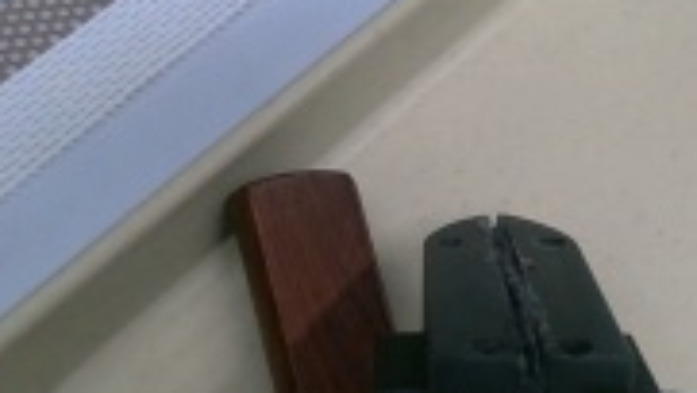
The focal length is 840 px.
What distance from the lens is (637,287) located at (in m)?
0.118

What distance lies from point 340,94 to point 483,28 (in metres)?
0.028

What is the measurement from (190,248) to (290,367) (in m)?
0.030

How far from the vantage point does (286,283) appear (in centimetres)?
9.4

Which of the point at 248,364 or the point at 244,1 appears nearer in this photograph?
the point at 248,364

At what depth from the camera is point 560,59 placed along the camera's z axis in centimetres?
13.2

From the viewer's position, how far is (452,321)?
0.258 feet

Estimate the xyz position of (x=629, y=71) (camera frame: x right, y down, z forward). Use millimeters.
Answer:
(45, -20, 132)

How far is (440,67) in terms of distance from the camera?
130mm

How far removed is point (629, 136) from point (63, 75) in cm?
8.6

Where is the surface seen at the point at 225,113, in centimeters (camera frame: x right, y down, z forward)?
(-1.8, -1.2, 12.8)

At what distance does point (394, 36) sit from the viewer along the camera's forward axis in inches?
4.87

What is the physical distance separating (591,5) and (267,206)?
68 mm

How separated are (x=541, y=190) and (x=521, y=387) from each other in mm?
56

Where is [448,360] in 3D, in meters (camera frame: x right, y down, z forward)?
(0.009, 0.015, 0.073)

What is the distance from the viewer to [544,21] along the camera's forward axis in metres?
0.135

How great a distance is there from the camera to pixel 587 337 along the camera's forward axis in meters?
0.075

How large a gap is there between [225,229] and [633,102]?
0.218ft

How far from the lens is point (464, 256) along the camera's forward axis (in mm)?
92
